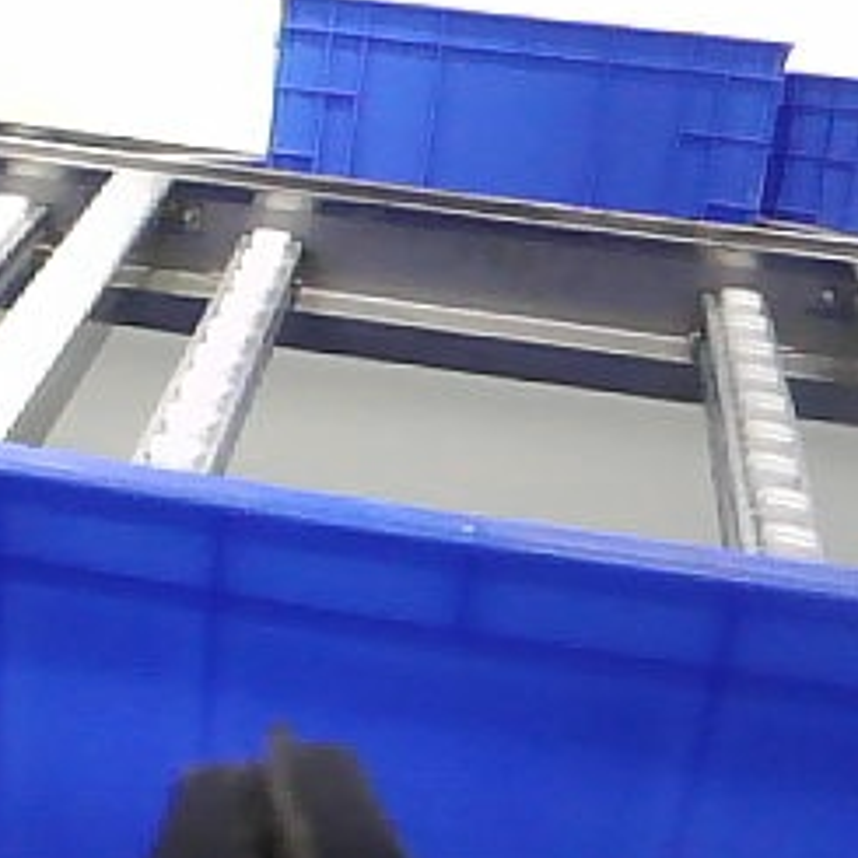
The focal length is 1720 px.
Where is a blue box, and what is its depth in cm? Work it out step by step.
Pixel: (421, 96)
Edge pixels: (280, 83), (771, 134)
Size in pixels = sqrt((771 - 280)^2 + (134 - 83)^2) = 494 px
Physical size: about 41.7 cm
Distance = focal length * physical size / size in pixels = 1720 * 41.7 / 494 = 145.2 cm
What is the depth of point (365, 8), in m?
1.478
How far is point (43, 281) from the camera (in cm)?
97.9
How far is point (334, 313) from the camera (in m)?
1.139
